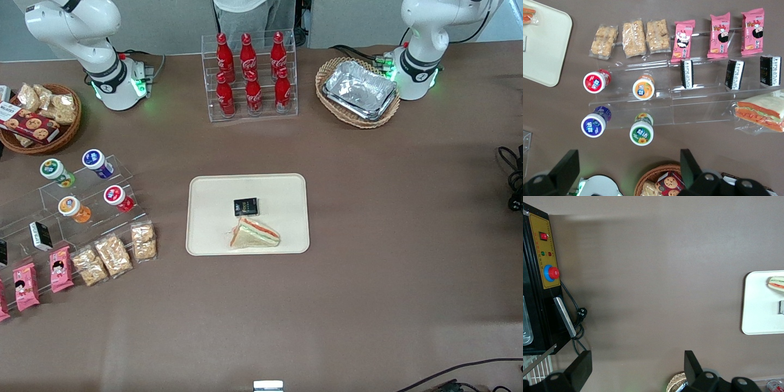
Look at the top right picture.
Is the green gum at <642, 133> within a radius of 10 cm around the gripper fingertips?

Nope.

